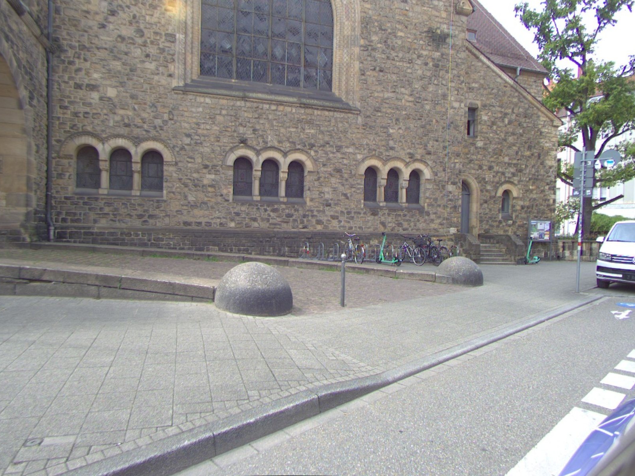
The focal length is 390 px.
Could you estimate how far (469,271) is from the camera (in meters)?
10.9

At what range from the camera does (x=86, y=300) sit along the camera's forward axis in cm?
609

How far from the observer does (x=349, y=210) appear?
15803mm

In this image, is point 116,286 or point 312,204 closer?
point 116,286

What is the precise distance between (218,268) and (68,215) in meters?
6.30

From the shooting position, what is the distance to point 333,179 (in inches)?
613

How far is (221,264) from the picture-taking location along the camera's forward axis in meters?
11.0

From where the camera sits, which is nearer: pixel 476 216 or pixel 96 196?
pixel 96 196

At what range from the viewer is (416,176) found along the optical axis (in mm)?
17484

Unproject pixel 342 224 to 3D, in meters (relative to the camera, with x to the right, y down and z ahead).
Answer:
(0.97, -0.52, 15.73)

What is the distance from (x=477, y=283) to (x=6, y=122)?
13.6m

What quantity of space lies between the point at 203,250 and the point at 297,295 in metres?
5.78

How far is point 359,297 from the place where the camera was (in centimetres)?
812

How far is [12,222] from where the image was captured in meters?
10.5

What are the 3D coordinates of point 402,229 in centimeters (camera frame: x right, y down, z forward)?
(351, -35, 1665)

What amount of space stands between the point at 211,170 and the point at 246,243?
112 inches

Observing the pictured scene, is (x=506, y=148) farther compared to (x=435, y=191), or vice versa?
(x=506, y=148)

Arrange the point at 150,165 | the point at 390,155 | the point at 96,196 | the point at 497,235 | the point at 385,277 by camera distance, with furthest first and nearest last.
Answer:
the point at 497,235, the point at 390,155, the point at 150,165, the point at 96,196, the point at 385,277

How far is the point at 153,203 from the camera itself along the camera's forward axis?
13359mm

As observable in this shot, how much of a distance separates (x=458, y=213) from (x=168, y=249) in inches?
482

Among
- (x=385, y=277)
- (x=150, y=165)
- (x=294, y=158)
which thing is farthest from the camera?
(x=294, y=158)

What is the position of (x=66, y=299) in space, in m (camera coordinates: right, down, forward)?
(-4.00, 0.95, 6.05)

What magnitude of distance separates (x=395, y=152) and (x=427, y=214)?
9.52 feet
